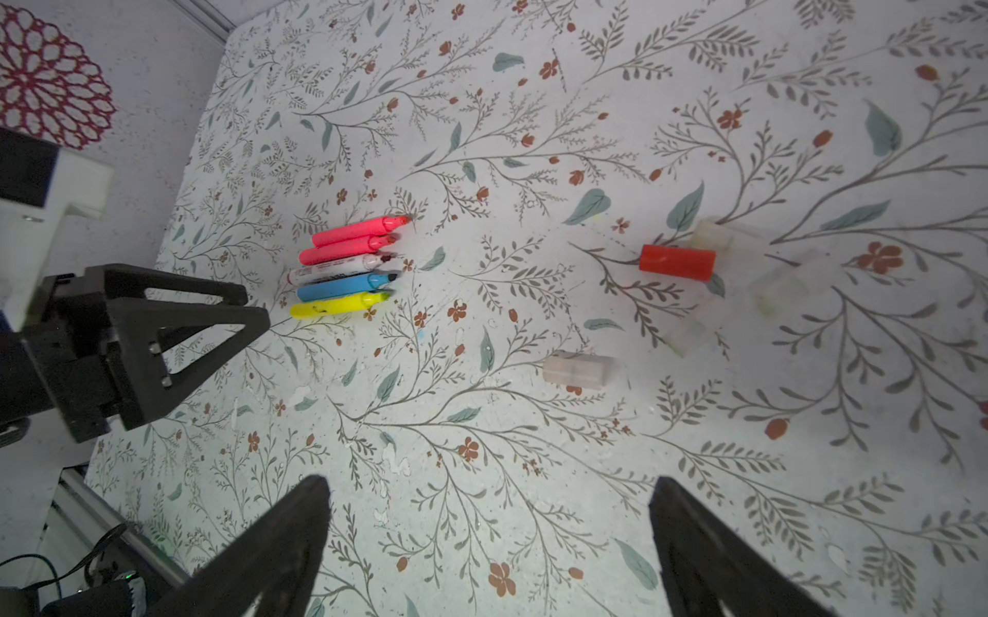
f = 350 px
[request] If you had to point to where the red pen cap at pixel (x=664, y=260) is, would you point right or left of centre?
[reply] right
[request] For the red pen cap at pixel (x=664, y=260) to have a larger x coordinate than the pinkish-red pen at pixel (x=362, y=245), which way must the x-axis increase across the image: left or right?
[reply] right
